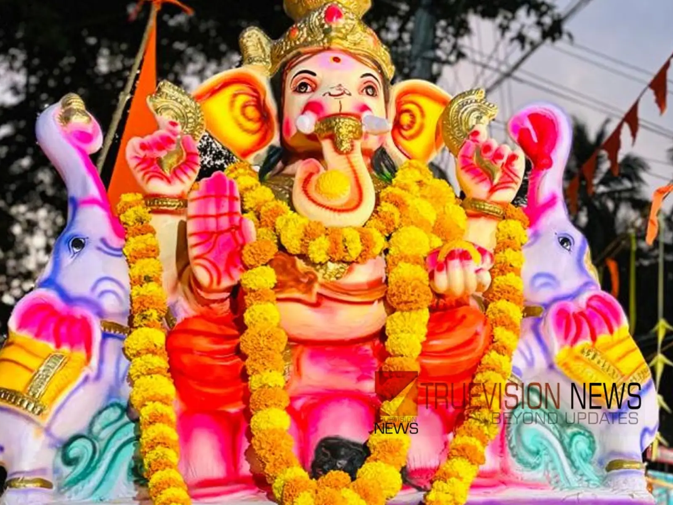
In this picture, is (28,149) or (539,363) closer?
(539,363)

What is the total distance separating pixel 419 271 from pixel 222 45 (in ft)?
15.8

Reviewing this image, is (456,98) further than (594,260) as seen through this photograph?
No

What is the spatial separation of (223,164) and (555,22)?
3.87 metres

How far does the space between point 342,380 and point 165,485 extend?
0.54 metres

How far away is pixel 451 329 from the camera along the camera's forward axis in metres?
3.04

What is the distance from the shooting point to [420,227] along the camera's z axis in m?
3.10

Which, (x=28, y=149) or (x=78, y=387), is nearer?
(x=78, y=387)

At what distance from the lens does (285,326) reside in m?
3.06

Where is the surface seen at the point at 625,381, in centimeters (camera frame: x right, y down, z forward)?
(77, 35, 308)

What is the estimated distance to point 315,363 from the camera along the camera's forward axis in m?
3.08

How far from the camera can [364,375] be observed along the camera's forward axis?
3.07 meters

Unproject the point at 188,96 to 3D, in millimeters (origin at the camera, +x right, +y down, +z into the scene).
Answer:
(-414, -438, 3277)

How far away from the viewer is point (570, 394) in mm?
3124

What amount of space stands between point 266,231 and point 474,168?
23.0 inches

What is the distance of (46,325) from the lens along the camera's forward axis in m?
3.05

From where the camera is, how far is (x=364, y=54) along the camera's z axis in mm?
3318

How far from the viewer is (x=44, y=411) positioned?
117 inches

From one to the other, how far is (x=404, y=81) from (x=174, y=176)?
34.2 inches

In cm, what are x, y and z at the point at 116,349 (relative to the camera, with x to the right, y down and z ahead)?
(-58, 26, 312)

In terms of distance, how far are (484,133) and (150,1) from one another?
2311 millimetres
